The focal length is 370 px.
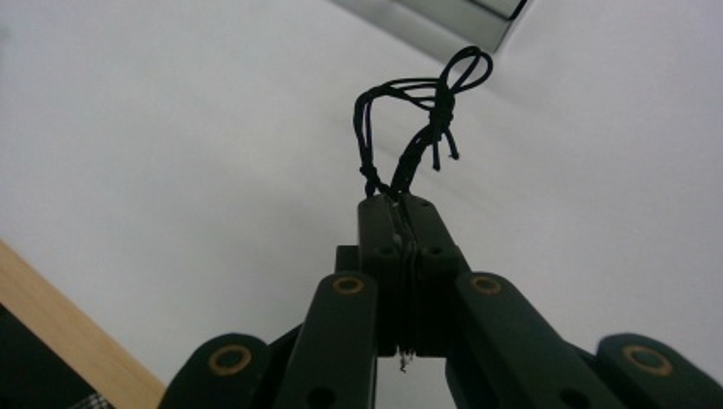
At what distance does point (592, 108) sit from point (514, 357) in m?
0.169

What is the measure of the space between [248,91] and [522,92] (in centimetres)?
14.6

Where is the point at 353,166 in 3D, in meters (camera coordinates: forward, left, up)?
(0.197, 0.004, 0.020)

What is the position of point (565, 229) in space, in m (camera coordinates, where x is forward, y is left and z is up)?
(0.179, -0.099, -0.012)

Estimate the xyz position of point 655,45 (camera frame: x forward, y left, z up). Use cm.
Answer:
(17.5, -14.0, 7.6)

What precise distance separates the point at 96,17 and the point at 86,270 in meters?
0.153

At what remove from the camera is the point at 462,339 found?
7.0cm

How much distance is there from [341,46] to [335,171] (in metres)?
0.067

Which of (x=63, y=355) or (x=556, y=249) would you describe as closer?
(x=556, y=249)

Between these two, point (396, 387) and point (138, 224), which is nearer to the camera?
point (396, 387)

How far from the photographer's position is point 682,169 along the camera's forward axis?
0.171 metres

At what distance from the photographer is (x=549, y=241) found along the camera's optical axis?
7.09 inches

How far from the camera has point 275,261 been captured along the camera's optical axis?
20.3 centimetres

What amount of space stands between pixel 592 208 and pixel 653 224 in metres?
0.028

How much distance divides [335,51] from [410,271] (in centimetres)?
15.6

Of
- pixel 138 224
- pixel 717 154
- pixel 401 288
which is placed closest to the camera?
pixel 401 288

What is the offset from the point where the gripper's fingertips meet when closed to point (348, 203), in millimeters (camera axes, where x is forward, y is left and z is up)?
(84, 15, 7)

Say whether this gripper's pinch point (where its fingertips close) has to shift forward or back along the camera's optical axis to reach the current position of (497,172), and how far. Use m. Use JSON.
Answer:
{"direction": "forward", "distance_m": 0.072}

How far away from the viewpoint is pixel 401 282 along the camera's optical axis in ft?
0.257

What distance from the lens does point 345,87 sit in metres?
0.198

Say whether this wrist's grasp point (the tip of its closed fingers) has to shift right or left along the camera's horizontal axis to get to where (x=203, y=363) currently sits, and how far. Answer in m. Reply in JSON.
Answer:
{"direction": "left", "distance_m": 0.032}

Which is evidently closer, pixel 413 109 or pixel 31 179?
pixel 413 109

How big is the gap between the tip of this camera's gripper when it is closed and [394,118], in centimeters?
9.6

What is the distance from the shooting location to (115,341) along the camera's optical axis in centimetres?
21.7

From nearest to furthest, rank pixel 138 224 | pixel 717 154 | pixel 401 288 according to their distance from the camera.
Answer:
1. pixel 401 288
2. pixel 717 154
3. pixel 138 224

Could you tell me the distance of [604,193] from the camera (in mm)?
177

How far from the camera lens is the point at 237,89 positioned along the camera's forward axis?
0.208 m
